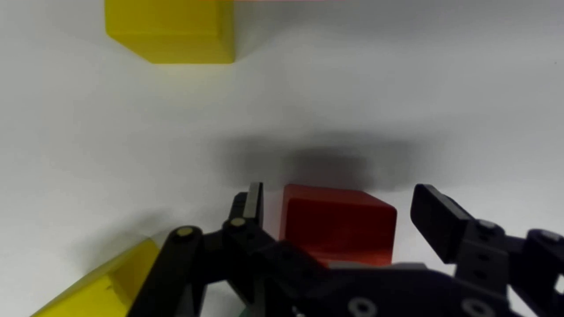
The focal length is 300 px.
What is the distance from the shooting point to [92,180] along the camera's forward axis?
0.181 meters

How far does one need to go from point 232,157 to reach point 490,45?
0.169m

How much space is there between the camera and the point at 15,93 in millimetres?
178

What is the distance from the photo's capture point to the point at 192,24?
0.128 metres

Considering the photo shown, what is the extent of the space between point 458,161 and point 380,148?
0.049 meters

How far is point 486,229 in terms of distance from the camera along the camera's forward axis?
11.1cm

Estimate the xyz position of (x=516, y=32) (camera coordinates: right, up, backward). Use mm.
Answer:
(144, 76, -182)

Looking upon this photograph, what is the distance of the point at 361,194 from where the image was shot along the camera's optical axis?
0.167 meters

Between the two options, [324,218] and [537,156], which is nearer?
[324,218]

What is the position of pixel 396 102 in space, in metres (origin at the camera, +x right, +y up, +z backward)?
(0.072, 0.033, -0.183)

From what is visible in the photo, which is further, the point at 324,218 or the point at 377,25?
the point at 377,25

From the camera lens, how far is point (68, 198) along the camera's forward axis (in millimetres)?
182

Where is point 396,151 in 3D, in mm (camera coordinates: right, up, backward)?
(73, 4, -184)

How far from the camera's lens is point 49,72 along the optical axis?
177 millimetres

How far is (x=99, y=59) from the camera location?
177 mm

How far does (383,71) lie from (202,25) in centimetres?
10.9

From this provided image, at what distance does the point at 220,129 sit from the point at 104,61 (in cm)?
7.9

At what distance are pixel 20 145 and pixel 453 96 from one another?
0.261 m

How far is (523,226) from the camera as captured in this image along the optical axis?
189 millimetres

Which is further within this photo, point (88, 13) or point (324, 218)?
point (88, 13)

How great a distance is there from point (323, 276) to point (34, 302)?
0.199 metres
